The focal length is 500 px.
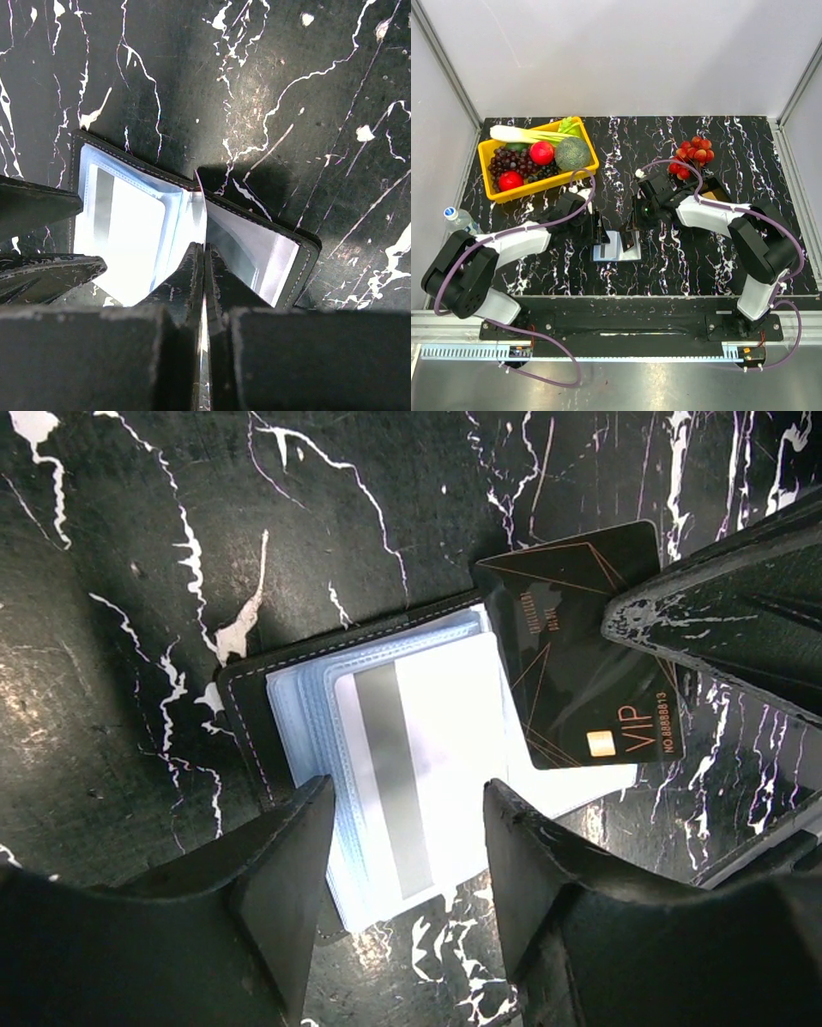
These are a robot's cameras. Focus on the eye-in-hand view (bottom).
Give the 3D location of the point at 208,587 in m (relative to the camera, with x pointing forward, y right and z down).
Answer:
(0.128, -0.052, -0.035)

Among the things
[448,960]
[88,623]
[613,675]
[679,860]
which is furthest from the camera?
[679,860]

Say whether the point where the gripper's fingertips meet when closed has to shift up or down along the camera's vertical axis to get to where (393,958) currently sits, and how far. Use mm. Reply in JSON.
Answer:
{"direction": "down", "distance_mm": 74}

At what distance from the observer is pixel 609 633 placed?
15.1 centimetres

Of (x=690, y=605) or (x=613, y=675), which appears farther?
(x=613, y=675)

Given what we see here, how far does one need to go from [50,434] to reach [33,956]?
11.4 cm

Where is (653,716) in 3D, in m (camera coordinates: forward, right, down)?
(0.167, 0.081, -0.002)

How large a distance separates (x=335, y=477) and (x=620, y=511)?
111 millimetres

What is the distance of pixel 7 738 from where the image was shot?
0.384 feet

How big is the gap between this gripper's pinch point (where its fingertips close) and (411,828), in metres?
0.024

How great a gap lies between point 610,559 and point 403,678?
0.069 metres

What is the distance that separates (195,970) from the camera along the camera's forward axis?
0.192 ft

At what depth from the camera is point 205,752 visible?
0.140 meters

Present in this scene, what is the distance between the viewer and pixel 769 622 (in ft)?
0.413

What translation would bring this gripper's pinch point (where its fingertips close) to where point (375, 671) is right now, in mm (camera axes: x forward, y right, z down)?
(-7, -9, -34)

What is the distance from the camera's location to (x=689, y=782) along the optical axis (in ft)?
0.862

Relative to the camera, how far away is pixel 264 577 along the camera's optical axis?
0.134 metres

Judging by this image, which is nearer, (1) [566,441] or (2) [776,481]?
(1) [566,441]

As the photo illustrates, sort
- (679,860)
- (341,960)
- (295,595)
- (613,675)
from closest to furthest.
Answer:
(295,595) → (613,675) → (341,960) → (679,860)

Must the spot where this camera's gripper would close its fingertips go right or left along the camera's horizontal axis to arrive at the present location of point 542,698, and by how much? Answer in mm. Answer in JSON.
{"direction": "right", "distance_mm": 48}

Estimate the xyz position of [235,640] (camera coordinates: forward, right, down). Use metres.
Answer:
(0.135, -0.048, -0.022)

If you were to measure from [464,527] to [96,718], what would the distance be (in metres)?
0.118

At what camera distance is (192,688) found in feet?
0.437

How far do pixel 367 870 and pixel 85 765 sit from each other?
3.42 inches

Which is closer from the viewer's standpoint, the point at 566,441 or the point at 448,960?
the point at 566,441

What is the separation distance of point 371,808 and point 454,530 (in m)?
0.090

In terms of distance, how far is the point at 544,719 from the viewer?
0.598ft
